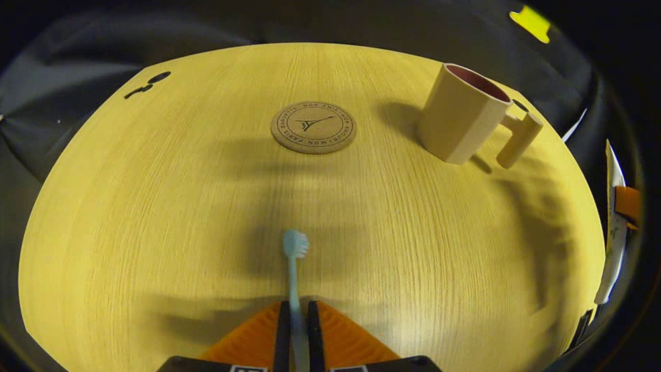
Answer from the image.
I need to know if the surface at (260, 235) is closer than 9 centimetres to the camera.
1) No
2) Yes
1
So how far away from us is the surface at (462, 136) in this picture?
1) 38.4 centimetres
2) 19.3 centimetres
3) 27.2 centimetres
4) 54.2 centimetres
2
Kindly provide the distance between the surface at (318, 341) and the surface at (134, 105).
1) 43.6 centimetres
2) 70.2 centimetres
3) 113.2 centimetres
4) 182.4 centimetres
1
